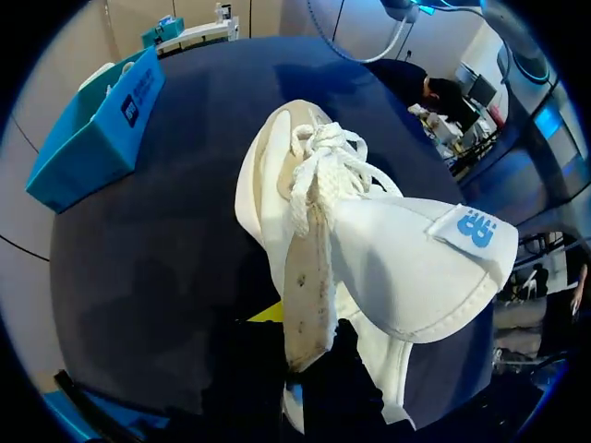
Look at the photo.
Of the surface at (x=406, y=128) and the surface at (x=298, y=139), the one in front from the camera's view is the surface at (x=298, y=139).
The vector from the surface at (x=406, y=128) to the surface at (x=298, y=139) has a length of 15 inches.
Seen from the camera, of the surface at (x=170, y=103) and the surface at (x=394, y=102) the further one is the surface at (x=394, y=102).
